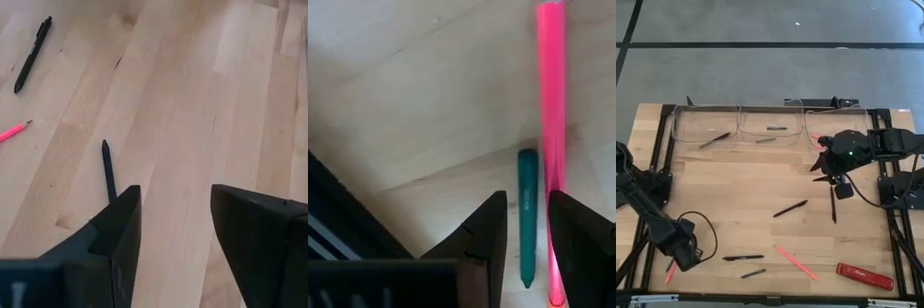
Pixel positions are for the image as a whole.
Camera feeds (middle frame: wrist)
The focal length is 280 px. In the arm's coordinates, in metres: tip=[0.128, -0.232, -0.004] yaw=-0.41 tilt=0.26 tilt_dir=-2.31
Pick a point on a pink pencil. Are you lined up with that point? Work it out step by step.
Pink pencil: at (549, 128)
Going straight down, the gripper lands at: (526, 194)
Gap right in the image ≈ 0.007 m
Gap up in the image ≈ 0.030 m
Image right, in the arm's axes = (cos(yaw), sin(yaw)) = (cos(-0.41), sin(-0.41)) = (0.917, -0.399)
Image up, in the arm's axes = (-sin(yaw), cos(yaw)) = (0.399, 0.917)
Move = gap right · image right + gap up · image up = 0.007 · (0.917, -0.399) + 0.030 · (0.399, 0.917) = (0.018, 0.025) m
New position = tip + move = (0.128, -0.232) + (0.018, 0.025) = (0.146, -0.207) m
Length of the move = √(0.018² + 0.025²) = 0.031 m
Lined up (within 0.02 m)? 0.031 ≥ 0.02, so no
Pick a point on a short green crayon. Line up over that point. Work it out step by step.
Short green crayon: at (528, 215)
Going straight down, the gripper lands at: (526, 194)
Gap right in the image ≈ 0.002 m
Gap up in the image ≈ -0.011 m
Image right, in the arm's axes = (cos(yaw), sin(yaw)) = (cos(-0.41), sin(-0.41)) = (0.917, -0.399)
Image up, in the arm's axes = (-sin(yaw), cos(yaw)) = (0.399, 0.917)
Move = gap right · image right + gap up · image up = 0.002 · (0.917, -0.399) + (-0.011) · (0.399, 0.917) = (-0.003, -0.011) m
New position = tip + move = (0.128, -0.232) + (-0.003, -0.011) = (0.125, -0.243) m
Length of the move = √((-0.003)² + (-0.011)²) = 0.011 m
Lined up before the move (within 0.02 m)? 0.011 < 0.02, so yes
